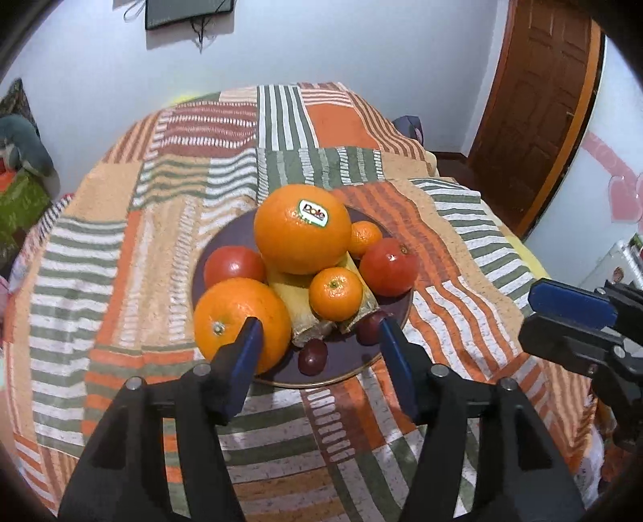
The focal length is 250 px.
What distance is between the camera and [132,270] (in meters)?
0.22

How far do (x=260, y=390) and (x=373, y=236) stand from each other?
0.510 ft

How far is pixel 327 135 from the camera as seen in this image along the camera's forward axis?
0.41 m

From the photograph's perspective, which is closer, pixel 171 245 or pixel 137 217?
pixel 171 245

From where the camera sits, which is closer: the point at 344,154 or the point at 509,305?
the point at 509,305

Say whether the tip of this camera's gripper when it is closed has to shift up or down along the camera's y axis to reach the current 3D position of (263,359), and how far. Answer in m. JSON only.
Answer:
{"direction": "down", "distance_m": 0.024}

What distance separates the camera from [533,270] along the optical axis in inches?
11.24

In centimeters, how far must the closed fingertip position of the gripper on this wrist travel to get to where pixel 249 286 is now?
4.8

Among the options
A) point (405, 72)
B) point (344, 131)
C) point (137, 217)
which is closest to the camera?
point (137, 217)

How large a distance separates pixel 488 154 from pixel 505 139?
0.24m

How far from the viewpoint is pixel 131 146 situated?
302mm

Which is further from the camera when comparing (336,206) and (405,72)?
(405,72)

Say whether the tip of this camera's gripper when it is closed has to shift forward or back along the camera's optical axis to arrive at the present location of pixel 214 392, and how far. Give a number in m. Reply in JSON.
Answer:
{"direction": "back", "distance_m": 0.062}

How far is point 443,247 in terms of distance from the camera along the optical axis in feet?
0.83

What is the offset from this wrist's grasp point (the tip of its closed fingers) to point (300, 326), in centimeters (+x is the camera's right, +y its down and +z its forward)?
(-1.4, 0.9, 2.7)

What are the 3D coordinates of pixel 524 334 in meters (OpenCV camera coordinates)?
(0.084, 0.031, 0.073)

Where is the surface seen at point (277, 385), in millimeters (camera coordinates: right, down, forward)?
(-30, 85, 149)

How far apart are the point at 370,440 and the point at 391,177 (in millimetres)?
404

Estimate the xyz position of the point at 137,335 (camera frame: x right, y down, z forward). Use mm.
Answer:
(-169, 70, 171)

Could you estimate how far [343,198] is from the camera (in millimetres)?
303

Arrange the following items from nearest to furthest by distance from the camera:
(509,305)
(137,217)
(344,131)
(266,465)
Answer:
(266,465) → (509,305) → (137,217) → (344,131)

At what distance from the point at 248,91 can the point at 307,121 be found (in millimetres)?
189

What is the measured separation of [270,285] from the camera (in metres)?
0.19

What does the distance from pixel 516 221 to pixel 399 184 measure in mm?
1753

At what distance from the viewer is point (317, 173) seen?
1.184 feet

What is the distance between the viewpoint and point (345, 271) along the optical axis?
0.15 metres

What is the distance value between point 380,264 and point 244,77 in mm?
1219
